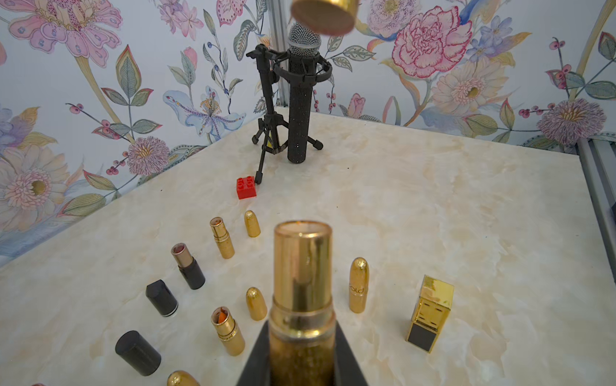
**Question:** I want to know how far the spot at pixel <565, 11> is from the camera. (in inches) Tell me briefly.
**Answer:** Somewhere near 17.3 inches.

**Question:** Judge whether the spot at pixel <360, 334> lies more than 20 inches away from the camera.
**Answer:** No

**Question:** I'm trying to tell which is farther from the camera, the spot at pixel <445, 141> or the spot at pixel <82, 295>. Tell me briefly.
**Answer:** My answer is the spot at pixel <445, 141>.

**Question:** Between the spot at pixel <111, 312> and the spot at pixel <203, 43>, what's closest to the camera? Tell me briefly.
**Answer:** the spot at pixel <111, 312>

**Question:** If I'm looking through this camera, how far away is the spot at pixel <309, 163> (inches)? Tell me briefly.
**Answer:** Maybe 20.3 inches.

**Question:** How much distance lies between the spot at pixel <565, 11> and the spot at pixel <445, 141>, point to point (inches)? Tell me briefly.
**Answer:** Looks like 10.4 inches.

